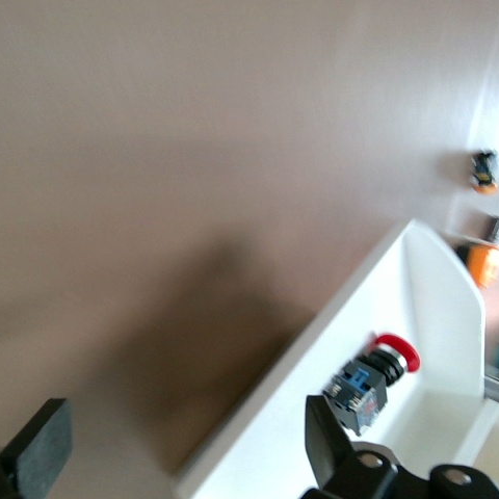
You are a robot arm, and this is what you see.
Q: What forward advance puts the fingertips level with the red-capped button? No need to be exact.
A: 23 cm
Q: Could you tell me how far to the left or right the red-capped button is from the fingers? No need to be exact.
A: 18 cm right
